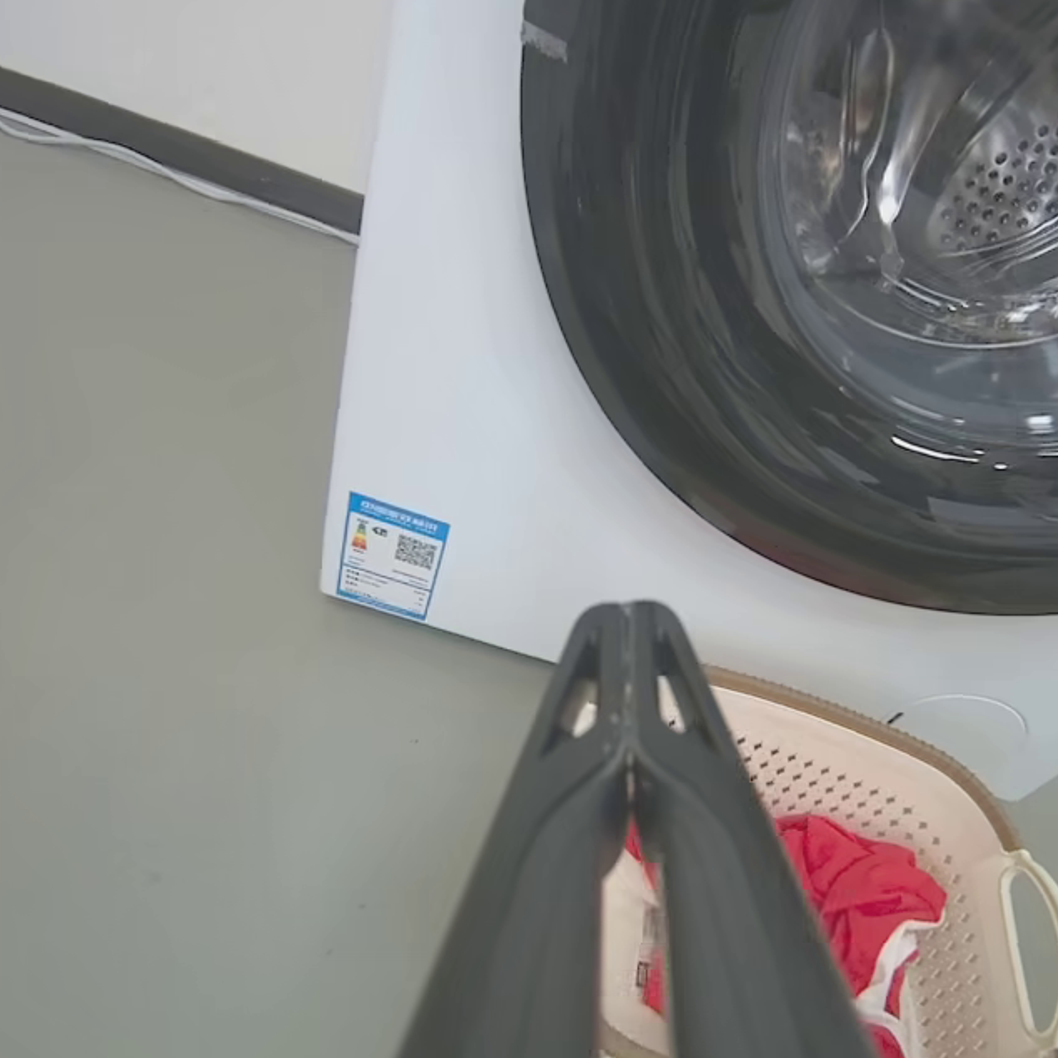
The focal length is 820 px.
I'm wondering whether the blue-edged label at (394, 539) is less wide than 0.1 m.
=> yes
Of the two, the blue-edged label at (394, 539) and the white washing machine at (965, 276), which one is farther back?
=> blue-edged label
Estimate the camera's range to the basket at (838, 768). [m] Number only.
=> 0.610
